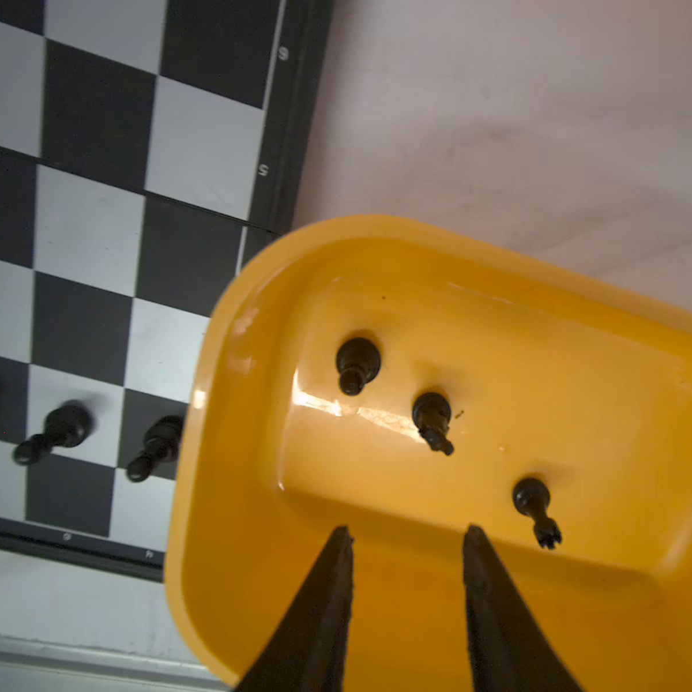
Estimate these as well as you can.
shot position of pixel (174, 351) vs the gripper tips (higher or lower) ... Higher.
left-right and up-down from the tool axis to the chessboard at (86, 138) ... Left 4 inches, then up 3 inches.
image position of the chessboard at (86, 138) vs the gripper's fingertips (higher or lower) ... Higher.
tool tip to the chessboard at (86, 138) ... 6 inches.
